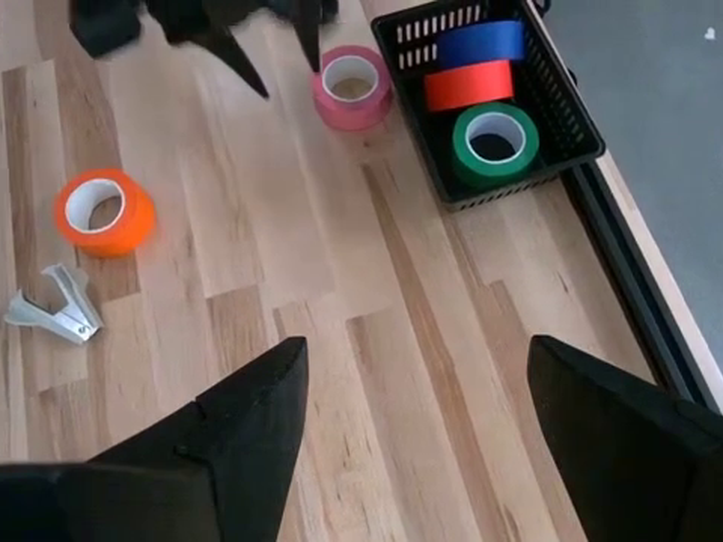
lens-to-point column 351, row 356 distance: 33.1 centimeters
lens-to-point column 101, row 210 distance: 37.5 centimeters
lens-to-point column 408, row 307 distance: 33.8 centimeters
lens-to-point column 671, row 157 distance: 127.6 centimeters
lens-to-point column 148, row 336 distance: 34.3 centimeters
